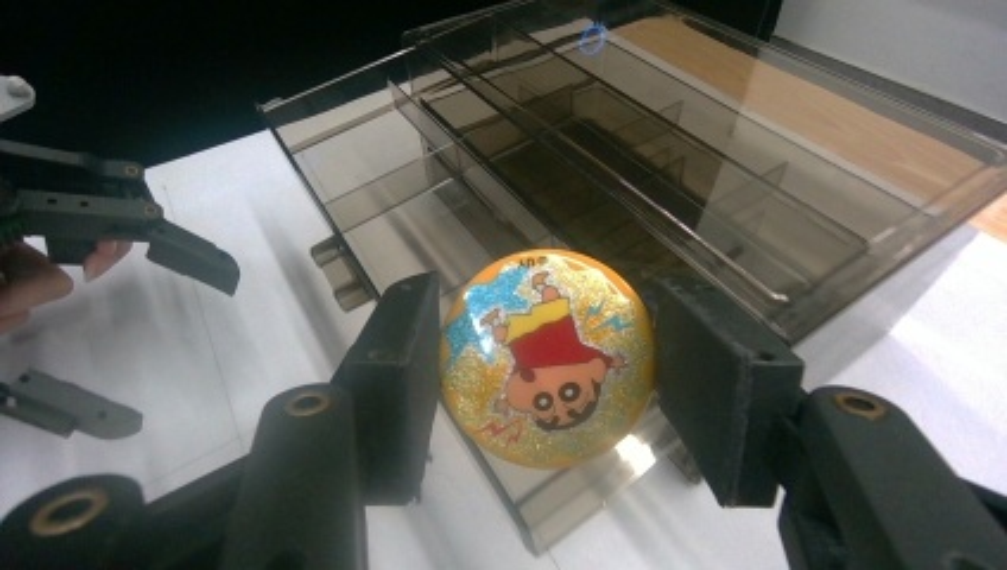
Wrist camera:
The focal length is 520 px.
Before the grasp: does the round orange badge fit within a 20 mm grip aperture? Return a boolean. false
